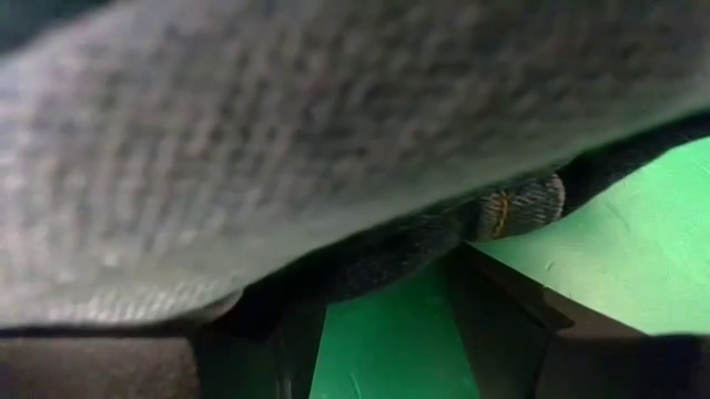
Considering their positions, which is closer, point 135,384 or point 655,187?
point 135,384

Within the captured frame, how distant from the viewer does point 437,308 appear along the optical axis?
0.11 m

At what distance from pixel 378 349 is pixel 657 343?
83mm

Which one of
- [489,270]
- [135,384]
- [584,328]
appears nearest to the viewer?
[135,384]

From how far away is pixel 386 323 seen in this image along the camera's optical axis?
0.12 m

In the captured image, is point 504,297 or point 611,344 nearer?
point 611,344

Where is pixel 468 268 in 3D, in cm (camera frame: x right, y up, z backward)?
(2.9, -1.7, -9.1)

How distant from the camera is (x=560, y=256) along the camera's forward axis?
10.9 centimetres

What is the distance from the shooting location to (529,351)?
66 mm

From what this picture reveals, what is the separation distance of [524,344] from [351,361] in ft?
0.20

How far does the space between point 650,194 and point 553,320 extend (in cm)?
7.5

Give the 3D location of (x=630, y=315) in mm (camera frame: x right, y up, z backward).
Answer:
(77, -32, -99)

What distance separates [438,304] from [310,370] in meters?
0.05

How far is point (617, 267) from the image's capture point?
0.10m

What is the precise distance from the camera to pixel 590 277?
10.5 cm

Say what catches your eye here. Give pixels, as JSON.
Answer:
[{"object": "dark denim hem", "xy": [510, 211]}, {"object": "grey cloth", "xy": [279, 145]}]

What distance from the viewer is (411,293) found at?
0.379 ft

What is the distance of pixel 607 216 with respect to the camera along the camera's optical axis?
0.11 metres
